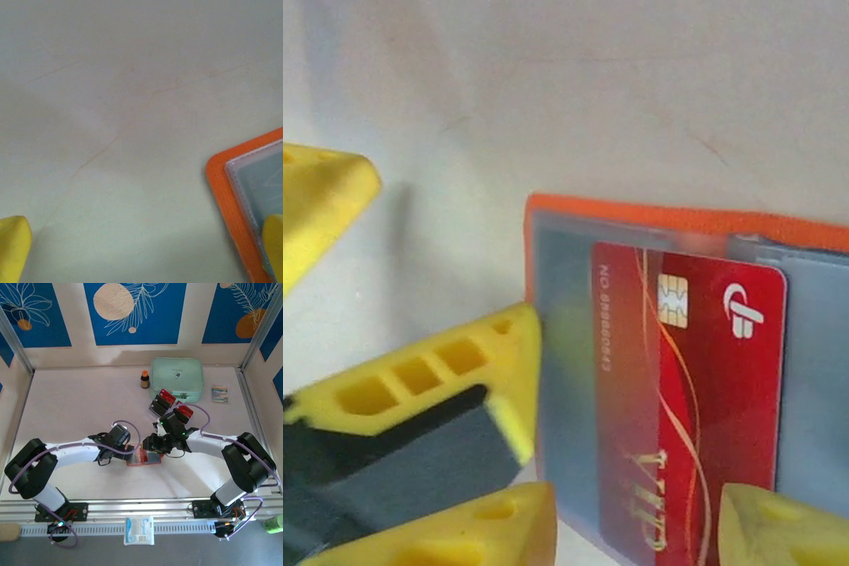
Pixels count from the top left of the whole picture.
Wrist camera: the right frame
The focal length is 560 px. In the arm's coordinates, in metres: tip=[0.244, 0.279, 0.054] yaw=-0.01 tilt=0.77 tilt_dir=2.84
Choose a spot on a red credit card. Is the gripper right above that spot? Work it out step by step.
Red credit card: pixel (712, 395)
Where the gripper would land: (754, 434)
Error right in the image ~ -0.012 m
Error up in the image ~ 0.006 m
Image right, in the arm's axes = (cos(yaw), sin(yaw)) = (cos(-0.01), sin(-0.01)) = (1.000, -0.010)
Image up, in the arm's axes = (-sin(yaw), cos(yaw)) = (0.010, 1.000)
Move = error right * image right + error up * image up = -0.012 * (1.000, -0.010) + 0.006 * (0.010, 1.000) = (-0.012, 0.006) m
Target = tip + move = (0.244, 0.279) + (-0.012, 0.006) = (0.232, 0.285) m
Distance to move = sqrt((-0.012)**2 + 0.006**2) = 0.013 m
Lined up (within 0.02 m)? 0.013 < 0.02, so yes
